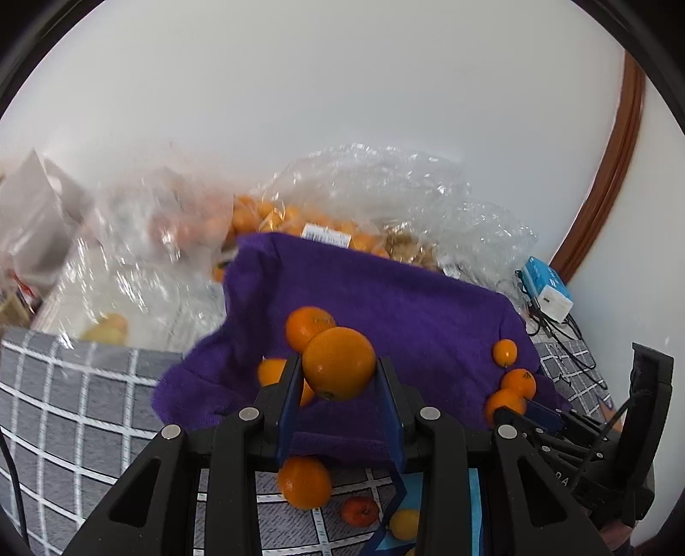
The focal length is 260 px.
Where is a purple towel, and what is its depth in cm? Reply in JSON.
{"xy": [439, 327], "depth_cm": 27.5}
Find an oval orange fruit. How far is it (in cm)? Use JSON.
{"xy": [338, 359], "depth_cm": 10.4}
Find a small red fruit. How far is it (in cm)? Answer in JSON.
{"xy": [360, 510], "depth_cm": 11.7}
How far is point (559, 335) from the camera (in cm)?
36.6
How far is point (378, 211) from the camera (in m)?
0.338
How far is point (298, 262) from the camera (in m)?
0.266
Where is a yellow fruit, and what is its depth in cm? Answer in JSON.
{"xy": [400, 516], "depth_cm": 11.9}
